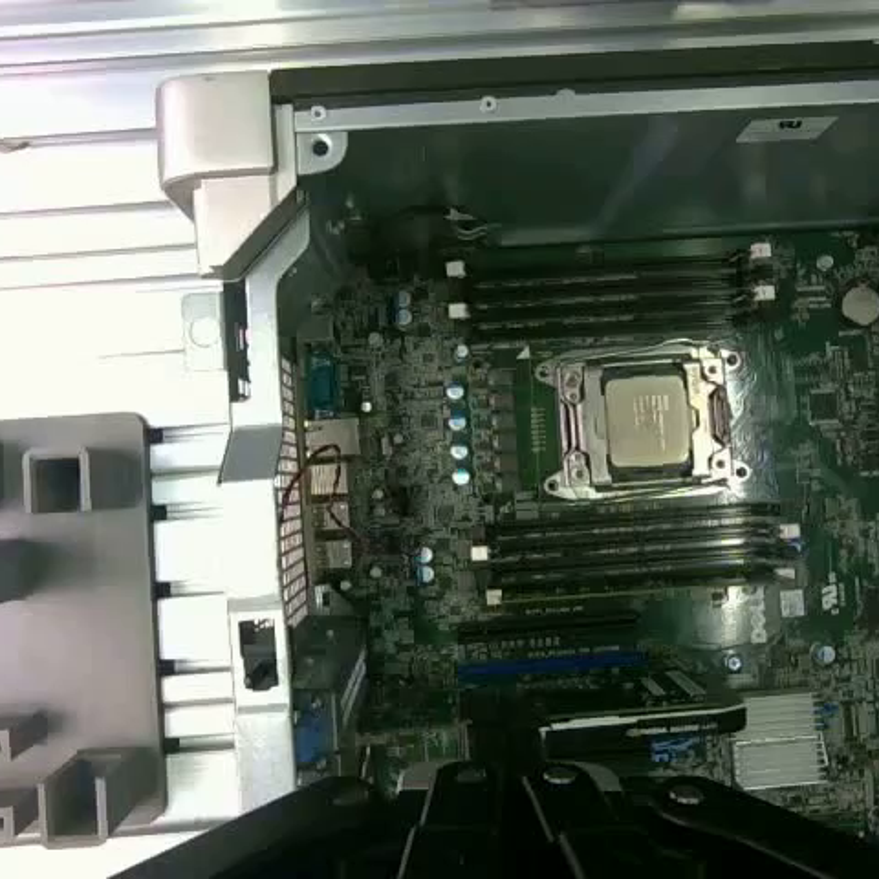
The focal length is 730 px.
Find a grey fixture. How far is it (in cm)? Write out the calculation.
Location: (90, 625)
Edges: (2, 420), (19, 835)
Size in pixels = sqrt((19 - 2)^2 + (835 - 420)^2) = 415 px
Real size ≈ 20.1 cm
Depth = focal length * real size / size in pixels = 730 * 20.1 / 415 = 35.4 cm
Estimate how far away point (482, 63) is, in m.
0.21
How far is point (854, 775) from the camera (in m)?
0.36
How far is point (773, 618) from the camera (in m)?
0.36
